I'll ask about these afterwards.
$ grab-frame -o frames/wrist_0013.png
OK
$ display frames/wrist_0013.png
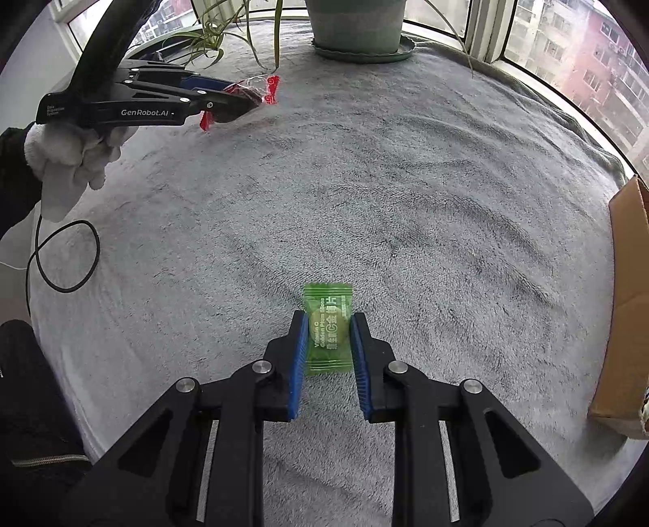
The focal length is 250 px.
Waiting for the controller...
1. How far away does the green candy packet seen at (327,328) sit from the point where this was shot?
Close to 120 mm.
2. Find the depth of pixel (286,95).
The depth is 225 mm.
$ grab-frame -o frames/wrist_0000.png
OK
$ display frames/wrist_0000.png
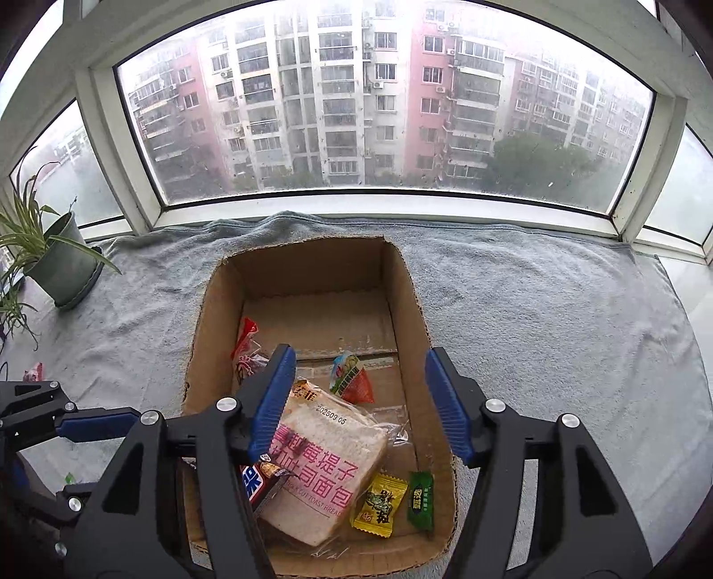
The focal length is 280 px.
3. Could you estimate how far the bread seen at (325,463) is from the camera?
Depth: 138 mm.
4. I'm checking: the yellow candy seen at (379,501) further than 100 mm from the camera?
yes
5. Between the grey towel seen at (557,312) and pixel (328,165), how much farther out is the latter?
It's 91 mm deeper.
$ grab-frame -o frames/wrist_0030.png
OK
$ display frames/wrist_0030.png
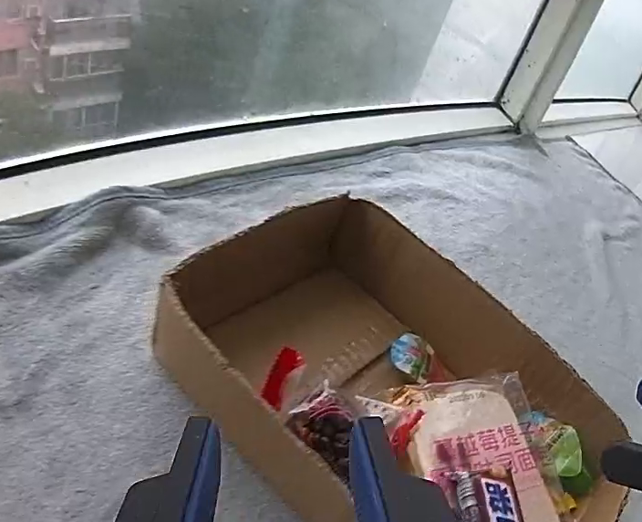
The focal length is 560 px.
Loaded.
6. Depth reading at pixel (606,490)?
I'd estimate 278 mm.
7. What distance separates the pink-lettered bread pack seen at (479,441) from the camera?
274 mm, roughly.
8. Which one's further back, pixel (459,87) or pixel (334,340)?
pixel (459,87)
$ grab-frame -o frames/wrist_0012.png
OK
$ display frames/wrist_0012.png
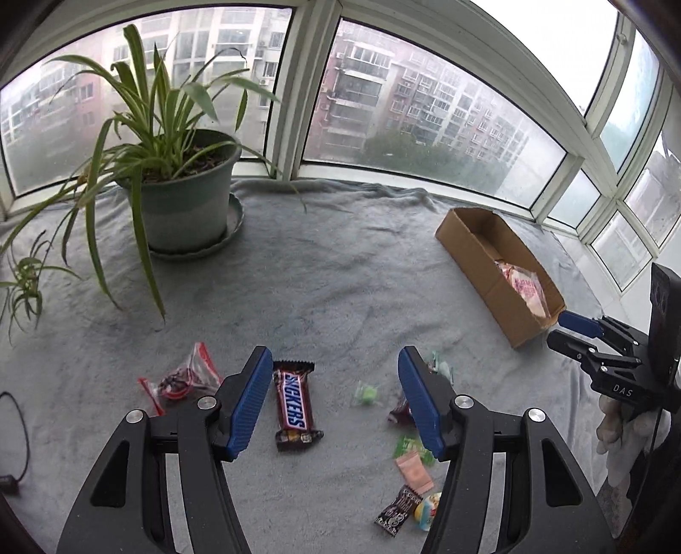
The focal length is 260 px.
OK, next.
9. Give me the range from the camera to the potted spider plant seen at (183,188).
About 198 mm from the camera.
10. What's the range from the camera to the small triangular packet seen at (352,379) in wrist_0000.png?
Roughly 196 mm from the viewpoint.
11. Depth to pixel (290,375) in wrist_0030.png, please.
Estimated at 280 mm.
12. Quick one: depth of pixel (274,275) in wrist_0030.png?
It's about 359 mm away.
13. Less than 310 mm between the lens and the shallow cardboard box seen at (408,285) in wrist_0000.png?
yes
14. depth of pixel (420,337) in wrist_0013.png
Its depth is about 127 mm.
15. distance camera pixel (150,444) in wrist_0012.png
Somewhere near 53 mm.
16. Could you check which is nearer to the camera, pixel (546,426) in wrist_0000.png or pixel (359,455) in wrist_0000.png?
It's pixel (546,426) in wrist_0000.png.
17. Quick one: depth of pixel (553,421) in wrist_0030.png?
Its depth is about 325 mm.
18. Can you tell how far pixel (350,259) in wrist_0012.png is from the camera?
It's about 342 mm away.
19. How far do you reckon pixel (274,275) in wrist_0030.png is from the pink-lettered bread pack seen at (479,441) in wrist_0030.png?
Looks like 164 mm.
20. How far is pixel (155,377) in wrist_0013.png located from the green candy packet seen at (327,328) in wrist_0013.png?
Estimated: 128 mm.
